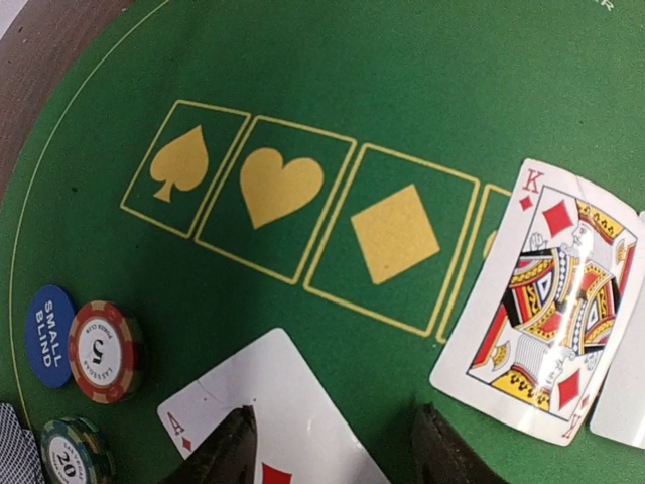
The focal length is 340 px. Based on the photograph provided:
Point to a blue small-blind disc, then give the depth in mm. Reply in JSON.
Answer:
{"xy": [48, 336], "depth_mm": 116}

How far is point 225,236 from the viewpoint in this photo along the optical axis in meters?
0.116

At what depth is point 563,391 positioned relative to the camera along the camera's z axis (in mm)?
82

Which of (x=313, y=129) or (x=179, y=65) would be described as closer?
(x=313, y=129)

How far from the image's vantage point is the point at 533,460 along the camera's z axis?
8.4 cm

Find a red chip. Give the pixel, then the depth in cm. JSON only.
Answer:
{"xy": [102, 351], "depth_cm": 10.4}

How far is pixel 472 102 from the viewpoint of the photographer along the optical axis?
0.372 feet

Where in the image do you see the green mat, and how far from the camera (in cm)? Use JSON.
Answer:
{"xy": [423, 91], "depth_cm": 11.7}

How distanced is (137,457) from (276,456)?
6.2cm

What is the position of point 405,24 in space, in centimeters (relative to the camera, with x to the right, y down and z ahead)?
(3.3, -10.2, 12.6)

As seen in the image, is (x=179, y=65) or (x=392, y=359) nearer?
(x=392, y=359)

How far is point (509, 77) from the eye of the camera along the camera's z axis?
11.4cm

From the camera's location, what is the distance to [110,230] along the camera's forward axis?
0.413 ft

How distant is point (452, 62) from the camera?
118mm

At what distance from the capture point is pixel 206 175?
12.3cm

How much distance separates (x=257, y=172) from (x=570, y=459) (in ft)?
0.502

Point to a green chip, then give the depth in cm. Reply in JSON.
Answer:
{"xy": [73, 454], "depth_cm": 9.4}

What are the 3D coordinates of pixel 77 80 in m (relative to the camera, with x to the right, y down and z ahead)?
(-0.167, -0.113, 0.159)

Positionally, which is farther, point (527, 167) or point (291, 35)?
point (291, 35)

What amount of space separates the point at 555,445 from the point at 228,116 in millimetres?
174

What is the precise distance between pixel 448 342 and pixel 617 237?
2.77 inches
